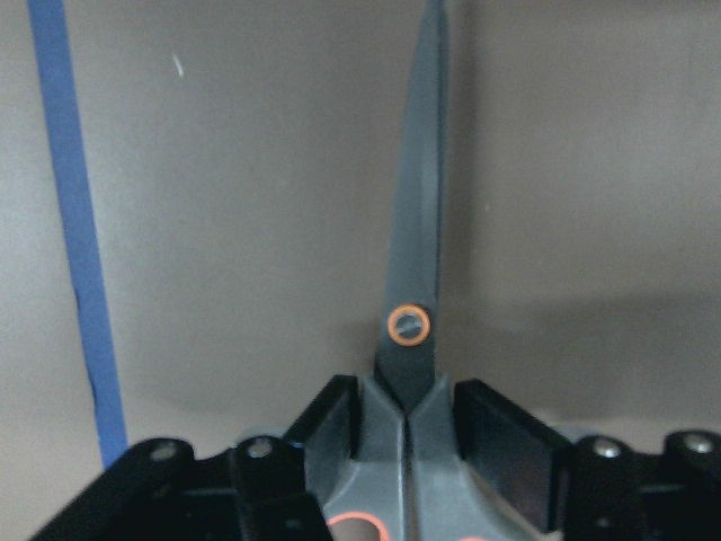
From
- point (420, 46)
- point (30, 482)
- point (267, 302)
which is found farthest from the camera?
point (30, 482)

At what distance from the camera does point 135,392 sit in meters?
0.164

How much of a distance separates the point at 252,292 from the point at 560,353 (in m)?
0.090

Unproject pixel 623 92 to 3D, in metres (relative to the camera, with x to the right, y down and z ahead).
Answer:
(0.064, -0.044, 0.132)

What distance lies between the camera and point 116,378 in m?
0.163

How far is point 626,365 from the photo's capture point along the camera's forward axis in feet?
0.488

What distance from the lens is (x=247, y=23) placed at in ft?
0.445

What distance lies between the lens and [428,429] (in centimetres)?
13.3

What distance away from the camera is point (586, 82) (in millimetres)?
132

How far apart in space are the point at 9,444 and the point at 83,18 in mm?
135

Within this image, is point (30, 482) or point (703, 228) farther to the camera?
point (30, 482)

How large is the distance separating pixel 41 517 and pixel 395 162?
0.168 meters

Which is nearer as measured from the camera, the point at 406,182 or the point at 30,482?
the point at 406,182

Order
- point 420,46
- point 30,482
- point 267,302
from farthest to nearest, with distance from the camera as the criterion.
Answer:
point 30,482 → point 267,302 → point 420,46

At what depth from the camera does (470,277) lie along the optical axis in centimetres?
14.6

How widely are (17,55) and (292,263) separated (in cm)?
9.3

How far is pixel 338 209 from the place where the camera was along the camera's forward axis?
0.145 meters

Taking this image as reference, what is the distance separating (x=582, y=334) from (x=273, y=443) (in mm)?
92

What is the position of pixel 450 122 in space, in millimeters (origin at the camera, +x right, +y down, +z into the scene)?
(21, -38, 137)

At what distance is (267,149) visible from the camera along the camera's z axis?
0.468ft

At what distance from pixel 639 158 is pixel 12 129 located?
170 millimetres

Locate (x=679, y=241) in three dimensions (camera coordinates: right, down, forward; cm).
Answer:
(8.2, -0.7, 13.9)
